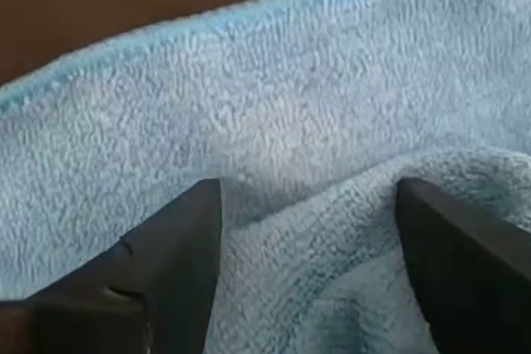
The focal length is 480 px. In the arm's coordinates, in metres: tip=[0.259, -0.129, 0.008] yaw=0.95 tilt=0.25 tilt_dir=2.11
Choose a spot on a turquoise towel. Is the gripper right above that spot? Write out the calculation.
Turquoise towel: at (381, 70)
Where the gripper would land: (311, 200)
Error right in the image ≈ 0.016 m
Error up in the image ≈ 0.029 m
Image right, in the arm's axes = (cos(yaw), sin(yaw)) = (cos(0.95), sin(0.95)) = (0.582, 0.813)
Image up, in the arm's axes = (-sin(yaw), cos(yaw)) = (-0.813, 0.582)
Move = error right × image right + error up × image up = 0.016 × (0.582, 0.813) + 0.029 × (-0.813, 0.582) = (-0.014, 0.030) m
Goal = tip + move = (0.259, -0.129) + (-0.014, 0.030) = (0.245, -0.099) m
Distance to move = √((-0.014)² + 0.030²) = 0.033 m
Lined up (within 0.02 m)? 0.033 ≥ 0.02, so no
